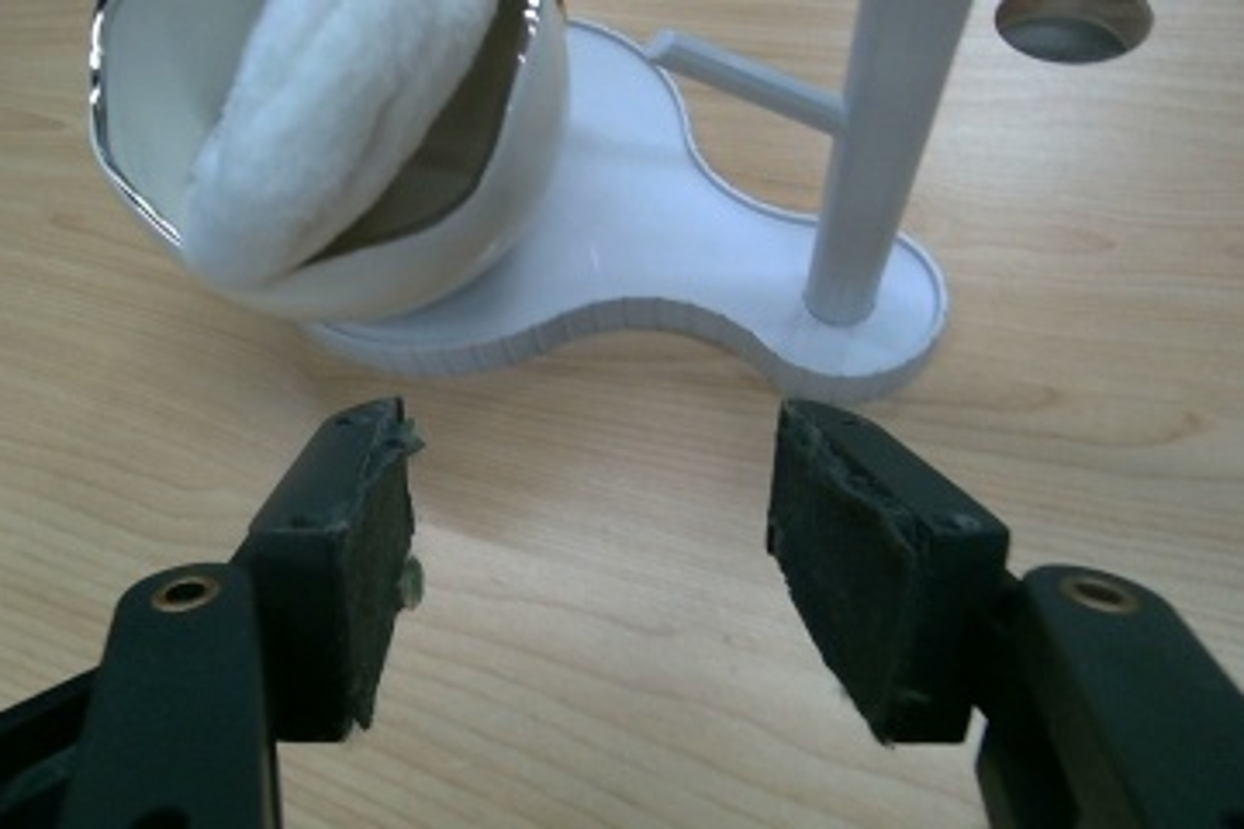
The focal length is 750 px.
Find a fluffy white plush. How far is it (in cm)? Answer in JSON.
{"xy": [350, 70], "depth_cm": 14.4}
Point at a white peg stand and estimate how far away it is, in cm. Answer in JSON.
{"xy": [651, 250], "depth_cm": 24.5}
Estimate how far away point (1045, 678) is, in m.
0.060
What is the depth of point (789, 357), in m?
0.218
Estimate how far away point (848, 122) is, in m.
0.162
